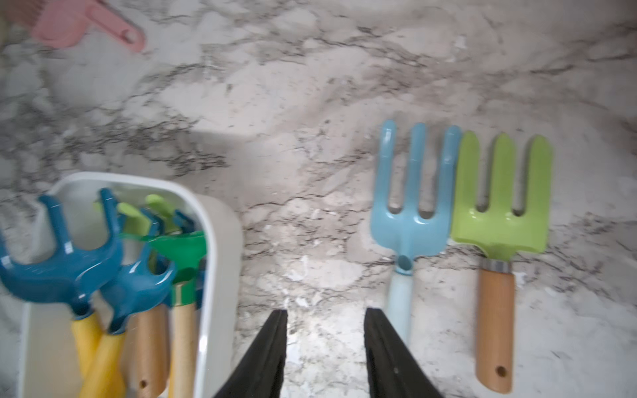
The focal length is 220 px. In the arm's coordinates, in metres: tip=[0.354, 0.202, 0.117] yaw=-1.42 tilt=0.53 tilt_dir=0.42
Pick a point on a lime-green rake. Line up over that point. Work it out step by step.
Lime-green rake: at (503, 232)
Going straight down, the gripper lands at: (337, 265)
Offset right in the picture: about 0.129 m
Offset up in the picture: about 0.031 m
Picture right, in the arm's axes = (cos(yaw), sin(yaw)) = (cos(-1.42), sin(-1.42)) = (0.150, -0.989)
Picture up, in the arm's axes = (-sin(yaw), cos(yaw)) = (0.989, 0.150)
Move = offset right * picture right + offset up * picture up = 0.129 * (0.150, -0.989) + 0.031 * (0.989, 0.150) = (0.050, -0.123) m
New position = tip + move = (0.354, 0.202) + (0.050, -0.123) = (0.404, 0.079) m
Length of the move = sqrt(0.050^2 + (-0.123)^2) = 0.133 m
Lined up to begin with (within 0.02 m)? 0.133 >= 0.02, so no
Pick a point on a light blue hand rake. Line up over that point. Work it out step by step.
Light blue hand rake: at (416, 236)
Going straight down, the gripper lands at: (337, 265)
Offset right in the picture: about 0.065 m
Offset up in the picture: about 0.027 m
Picture right, in the arm's axes = (cos(yaw), sin(yaw)) = (cos(-1.42), sin(-1.42)) = (0.150, -0.989)
Picture up, in the arm's axes = (-sin(yaw), cos(yaw)) = (0.989, 0.150)
Move = offset right * picture right + offset up * picture up = 0.065 * (0.150, -0.989) + 0.027 * (0.989, 0.150) = (0.036, -0.060) m
New position = tip + move = (0.354, 0.202) + (0.036, -0.060) = (0.390, 0.142) m
Length of the move = sqrt(0.036^2 + (-0.060)^2) = 0.070 m
Lined up to begin with (within 0.02 m)? 0.070 >= 0.02, so no
